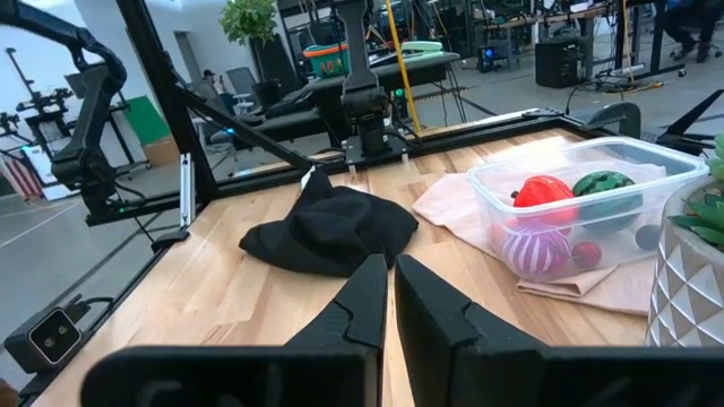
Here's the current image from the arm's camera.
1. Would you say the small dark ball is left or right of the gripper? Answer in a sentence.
Relative to the end effector, the small dark ball falls on the right.
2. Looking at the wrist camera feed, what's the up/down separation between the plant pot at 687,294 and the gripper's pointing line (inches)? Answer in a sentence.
On the wrist cam picture, the plant pot at 687,294 is away from where the fingers aim, vertically, by 1.5 inches down.
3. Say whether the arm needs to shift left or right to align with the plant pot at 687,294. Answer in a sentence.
Aligning the TCP with the plant pot at 687,294 requires a shift to the right.
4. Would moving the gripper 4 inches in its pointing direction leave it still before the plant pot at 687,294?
No
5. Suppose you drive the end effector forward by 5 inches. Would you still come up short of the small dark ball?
Yes
